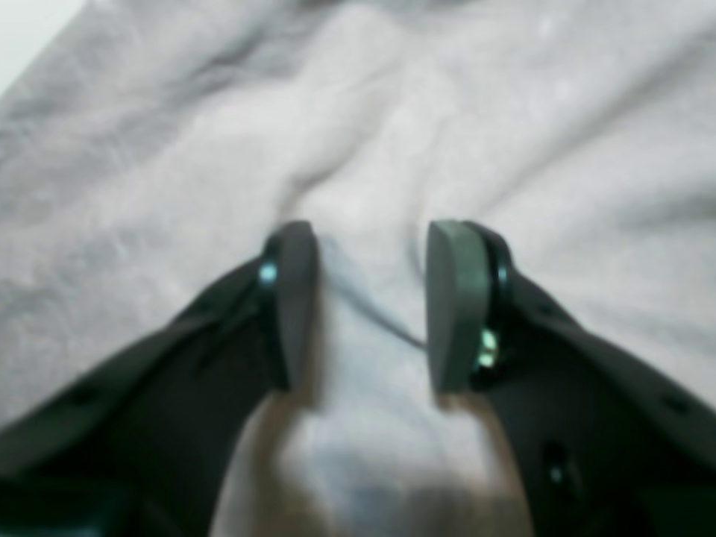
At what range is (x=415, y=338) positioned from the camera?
12.0cm

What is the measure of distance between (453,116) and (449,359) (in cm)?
7.6

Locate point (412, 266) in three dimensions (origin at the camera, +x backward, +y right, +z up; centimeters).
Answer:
(-12.1, 1.7, 0.1)

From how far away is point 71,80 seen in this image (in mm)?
143

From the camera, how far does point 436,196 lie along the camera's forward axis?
12.2cm

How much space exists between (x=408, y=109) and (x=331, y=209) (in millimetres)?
39

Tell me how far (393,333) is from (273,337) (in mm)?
43

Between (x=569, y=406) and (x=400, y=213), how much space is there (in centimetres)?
7.2

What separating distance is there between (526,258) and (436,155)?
41 mm

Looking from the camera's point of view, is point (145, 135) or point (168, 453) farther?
point (145, 135)

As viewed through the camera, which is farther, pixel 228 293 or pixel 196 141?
pixel 196 141

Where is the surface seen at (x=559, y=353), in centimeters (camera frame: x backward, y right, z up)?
(-7.2, 3.7, -1.6)

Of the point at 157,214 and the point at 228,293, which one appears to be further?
the point at 157,214

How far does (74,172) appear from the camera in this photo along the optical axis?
0.14m

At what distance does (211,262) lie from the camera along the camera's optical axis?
0.14 meters

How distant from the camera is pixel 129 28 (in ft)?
0.45

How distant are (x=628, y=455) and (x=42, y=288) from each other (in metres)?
0.17

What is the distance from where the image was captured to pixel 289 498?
0.411 ft

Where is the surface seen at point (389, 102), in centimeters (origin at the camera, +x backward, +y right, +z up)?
(-12.7, 1.0, 5.2)

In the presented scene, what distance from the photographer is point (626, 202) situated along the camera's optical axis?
0.11 m

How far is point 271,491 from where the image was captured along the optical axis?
0.13 meters
